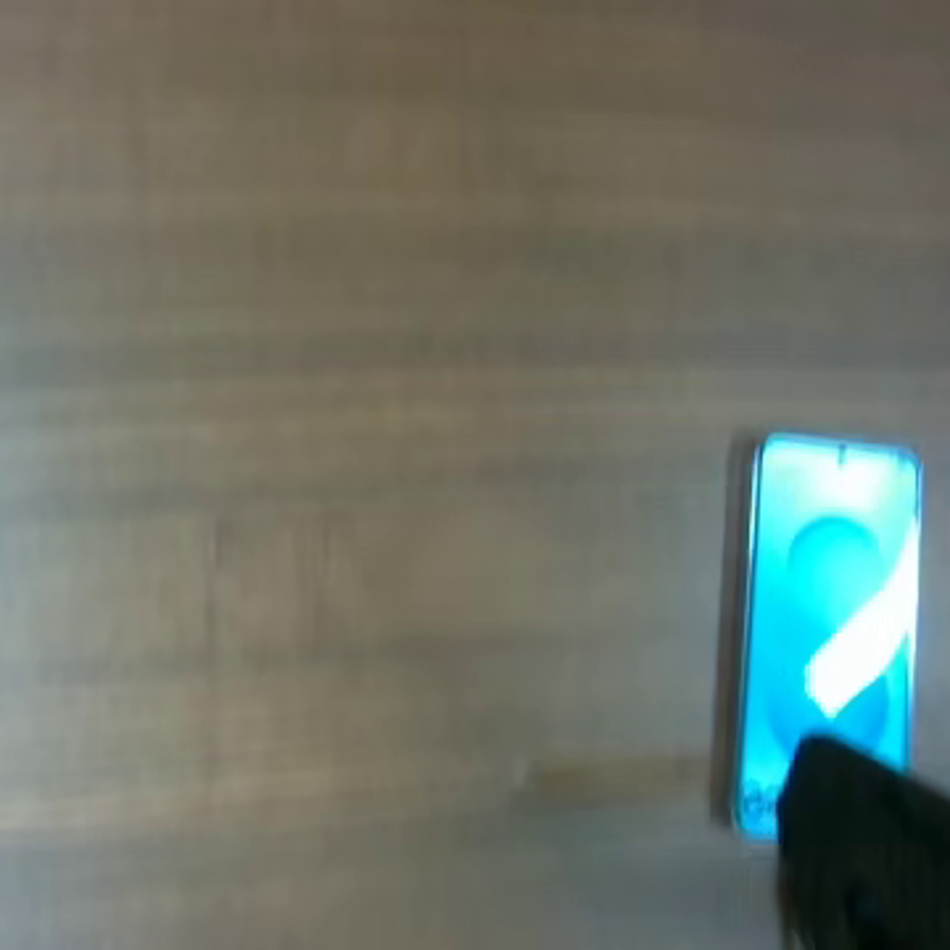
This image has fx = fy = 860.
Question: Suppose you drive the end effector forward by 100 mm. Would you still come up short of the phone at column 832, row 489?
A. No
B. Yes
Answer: B. Yes

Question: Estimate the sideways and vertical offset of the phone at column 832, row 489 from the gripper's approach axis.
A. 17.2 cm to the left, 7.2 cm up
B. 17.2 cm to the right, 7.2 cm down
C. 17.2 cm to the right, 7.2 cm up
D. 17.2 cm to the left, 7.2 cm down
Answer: B. 17.2 cm to the right, 7.2 cm down

